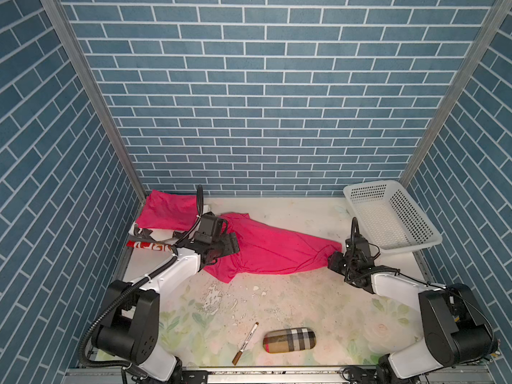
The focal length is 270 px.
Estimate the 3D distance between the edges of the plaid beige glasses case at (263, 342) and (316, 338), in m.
0.165
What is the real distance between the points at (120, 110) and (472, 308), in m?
1.138
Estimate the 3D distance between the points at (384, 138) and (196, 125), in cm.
72.9
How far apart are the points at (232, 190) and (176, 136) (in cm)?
34.6
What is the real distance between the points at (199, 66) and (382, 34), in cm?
55.5
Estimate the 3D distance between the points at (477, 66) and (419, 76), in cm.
15.8
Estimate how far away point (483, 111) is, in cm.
79.0
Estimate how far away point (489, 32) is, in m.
0.754
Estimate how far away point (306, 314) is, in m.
0.890
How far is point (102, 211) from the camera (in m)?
0.956
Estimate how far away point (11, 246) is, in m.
0.603
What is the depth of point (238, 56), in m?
0.811
